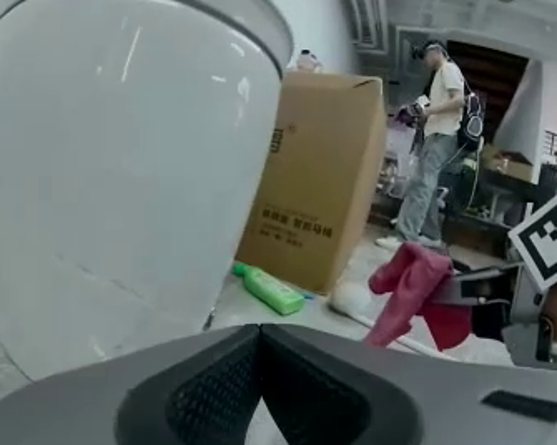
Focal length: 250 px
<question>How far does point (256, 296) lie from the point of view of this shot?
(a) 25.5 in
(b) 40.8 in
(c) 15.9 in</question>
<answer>(a) 25.5 in</answer>
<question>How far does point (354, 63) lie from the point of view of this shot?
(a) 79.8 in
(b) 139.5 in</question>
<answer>(b) 139.5 in</answer>
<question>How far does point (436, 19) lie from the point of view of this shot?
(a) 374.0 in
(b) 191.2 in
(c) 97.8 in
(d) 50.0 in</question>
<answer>(c) 97.8 in</answer>
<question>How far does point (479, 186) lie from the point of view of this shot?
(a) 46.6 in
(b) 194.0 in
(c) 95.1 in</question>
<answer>(c) 95.1 in</answer>
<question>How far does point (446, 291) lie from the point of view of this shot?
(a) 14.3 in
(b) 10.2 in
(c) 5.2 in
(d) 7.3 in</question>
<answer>(b) 10.2 in</answer>
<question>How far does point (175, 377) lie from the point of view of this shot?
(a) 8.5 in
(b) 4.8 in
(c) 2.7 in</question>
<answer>(c) 2.7 in</answer>
